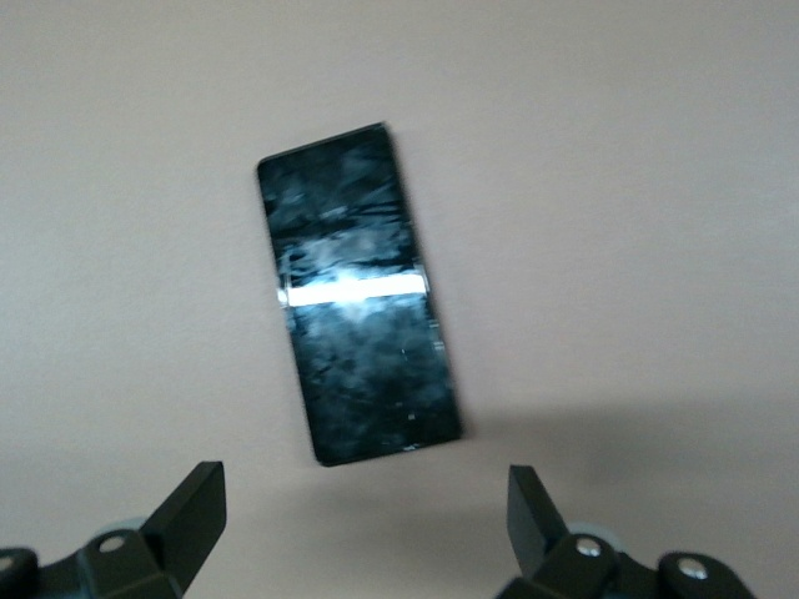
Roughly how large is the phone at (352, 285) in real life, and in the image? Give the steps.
Physical size ~ 15.7 cm
Edges: (319, 141), (391, 453)
Size in the image = sqrt((391 - 319)**2 + (453 - 141)**2) = 320 px
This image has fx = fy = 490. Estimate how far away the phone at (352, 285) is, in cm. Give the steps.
Distance = focal length * physical size / size in the image = 490 * 15.7 / 320 = 24.0 cm
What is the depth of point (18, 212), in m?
0.274
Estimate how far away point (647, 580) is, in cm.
10.1
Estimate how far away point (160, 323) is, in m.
0.258
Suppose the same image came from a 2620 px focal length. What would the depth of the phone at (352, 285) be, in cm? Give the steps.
Distance = focal length * physical size / size in the image = 2620 * 15.7 / 320 = 128.5 cm
